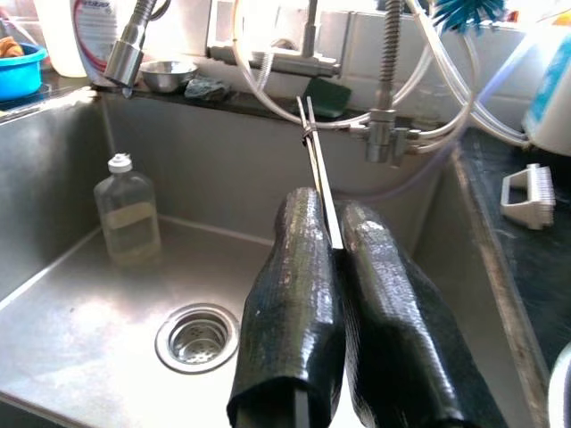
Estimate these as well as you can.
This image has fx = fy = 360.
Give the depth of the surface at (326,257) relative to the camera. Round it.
Around 3 inches.

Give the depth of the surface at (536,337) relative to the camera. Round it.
Around 7 inches.

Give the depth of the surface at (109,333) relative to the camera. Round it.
Around 18 inches.

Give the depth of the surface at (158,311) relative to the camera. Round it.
Around 20 inches.

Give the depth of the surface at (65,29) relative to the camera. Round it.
Around 21 inches.

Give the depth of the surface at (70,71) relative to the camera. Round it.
Around 22 inches.

